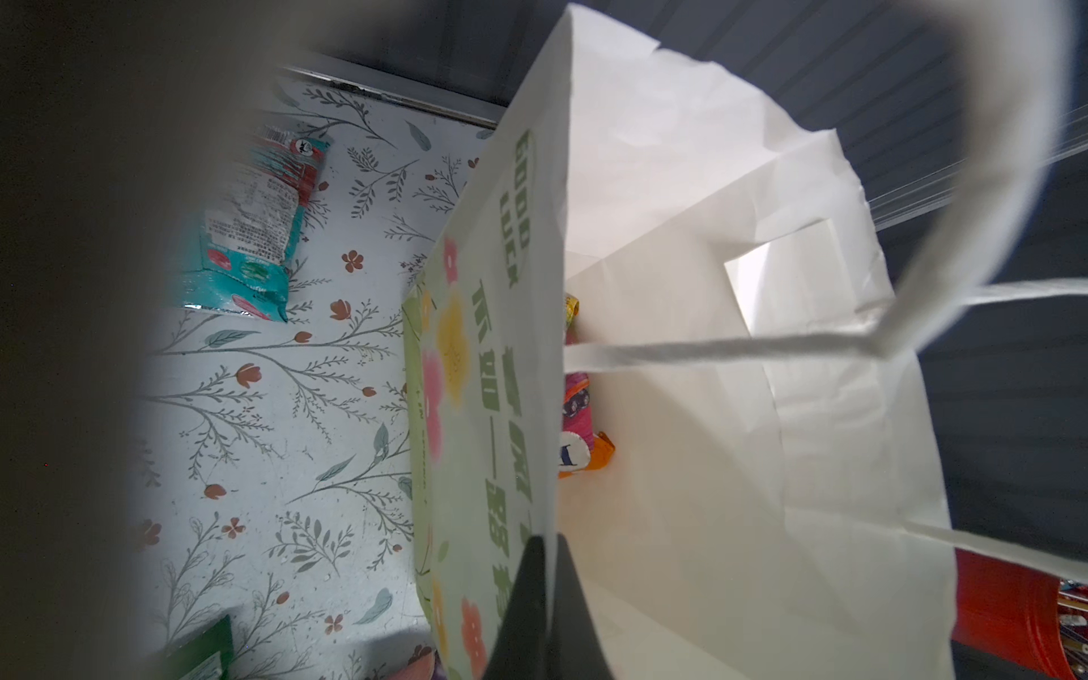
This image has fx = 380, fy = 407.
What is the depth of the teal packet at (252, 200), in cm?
26.3
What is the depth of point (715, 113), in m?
0.125
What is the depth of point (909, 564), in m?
0.168
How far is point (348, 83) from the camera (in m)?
0.340
